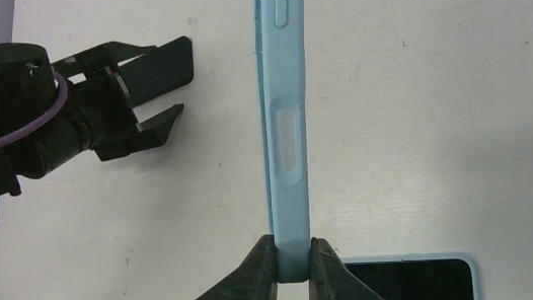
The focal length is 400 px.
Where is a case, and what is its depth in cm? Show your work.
Pixel: (284, 104)
Edges: (264, 117), (304, 116)
Size in the image = sqrt((304 - 264)^2 + (117 - 116)^2) = 40 px
Real size ≈ 1.1 cm
Distance from the camera = focal length * real size / size in the image = 400 * 1.1 / 40 = 11.0 cm
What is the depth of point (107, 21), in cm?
65.3
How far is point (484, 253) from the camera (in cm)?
34.7
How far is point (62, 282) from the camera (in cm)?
61.8
